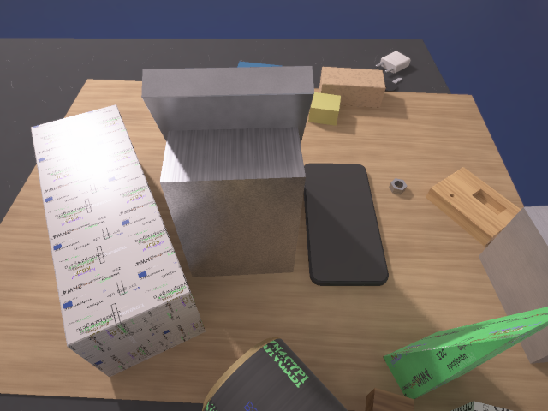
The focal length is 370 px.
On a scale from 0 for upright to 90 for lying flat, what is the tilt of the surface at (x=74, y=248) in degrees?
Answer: Approx. 90 degrees
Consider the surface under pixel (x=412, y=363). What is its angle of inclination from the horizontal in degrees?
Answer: Approx. 90 degrees
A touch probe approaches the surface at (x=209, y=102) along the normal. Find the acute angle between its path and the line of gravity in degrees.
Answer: Approx. 68 degrees
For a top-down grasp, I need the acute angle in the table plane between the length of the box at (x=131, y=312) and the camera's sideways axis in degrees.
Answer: Approx. 63 degrees
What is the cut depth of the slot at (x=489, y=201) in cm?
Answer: Approx. 1 centimetre
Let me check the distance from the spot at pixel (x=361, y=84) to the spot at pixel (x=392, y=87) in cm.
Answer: Approx. 8 centimetres
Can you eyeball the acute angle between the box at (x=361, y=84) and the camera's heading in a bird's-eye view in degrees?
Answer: Approx. 87 degrees
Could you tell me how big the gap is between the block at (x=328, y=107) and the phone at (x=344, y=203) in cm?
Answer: Approx. 8 centimetres
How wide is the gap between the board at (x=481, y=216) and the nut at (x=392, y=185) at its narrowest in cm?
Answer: Approx. 2 centimetres
